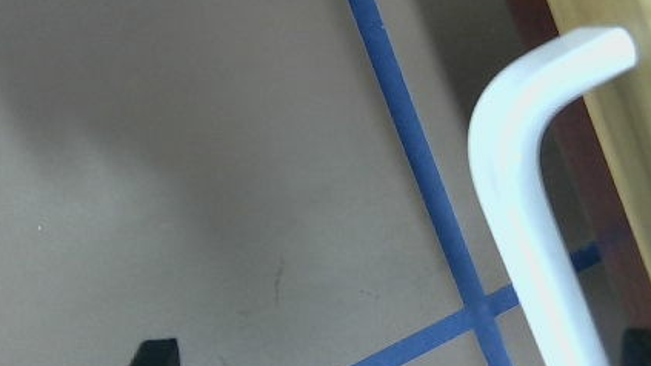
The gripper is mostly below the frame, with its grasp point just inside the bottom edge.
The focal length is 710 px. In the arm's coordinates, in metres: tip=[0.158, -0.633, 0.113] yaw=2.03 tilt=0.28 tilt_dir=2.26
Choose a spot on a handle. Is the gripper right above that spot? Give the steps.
Handle: pixel (516, 106)
Where the gripper would land: (292, 232)
Error right in the picture ~ 0.015 m
Error up in the picture ~ 0.056 m
Picture right, in the arm's axes = (cos(yaw), sin(yaw)) = (cos(2.03), sin(2.03)) = (-0.443, 0.896)
Picture up, in the arm's axes = (-sin(yaw), cos(yaw)) = (-0.896, -0.443)
Move = error right * picture right + error up * picture up = 0.015 * (-0.443, 0.896) + 0.056 * (-0.896, -0.443) = (-0.057, -0.011) m
Goal = tip + move = (0.158, -0.633) + (-0.057, -0.011) = (0.101, -0.644) m
Length of the move = sqrt((-0.057)**2 + (-0.011)**2) = 0.058 m
Lined up (within 0.02 m)? 0.058 >= 0.02, so no
